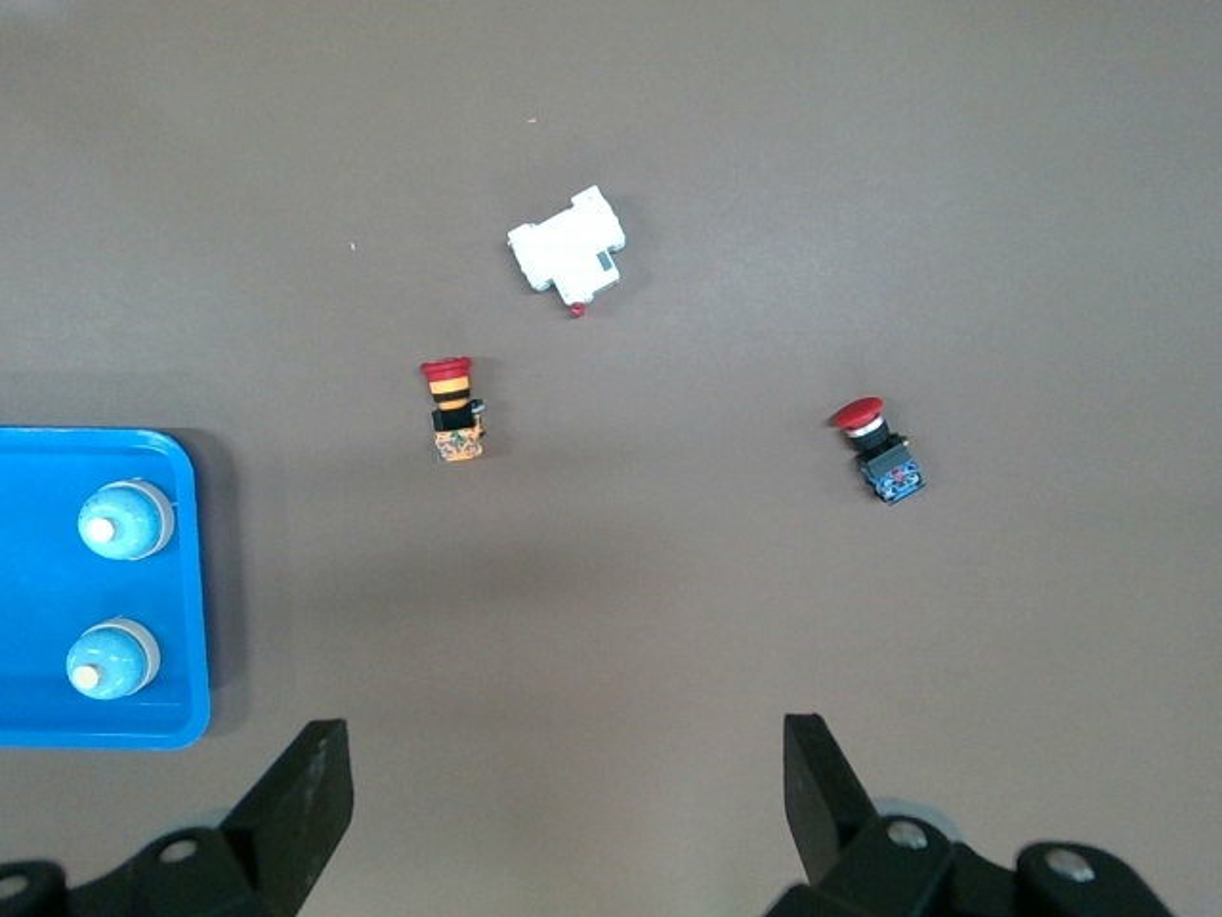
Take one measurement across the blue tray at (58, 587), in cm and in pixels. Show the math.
Real size ~ 26.1 cm
Edges: (105, 430), (105, 746)
Size in pixels = 746 - 430 = 316 px
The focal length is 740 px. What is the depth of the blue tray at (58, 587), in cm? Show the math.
Distance from the camera = focal length * real size / size in pixels = 740 * 26.1 / 316 = 61.1 cm
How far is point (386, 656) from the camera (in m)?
0.615
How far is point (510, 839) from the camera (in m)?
0.637
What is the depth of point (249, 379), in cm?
58.4
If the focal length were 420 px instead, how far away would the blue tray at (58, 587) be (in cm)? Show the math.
Distance from the camera = focal length * real size / size in pixels = 420 * 26.1 / 316 = 34.7 cm
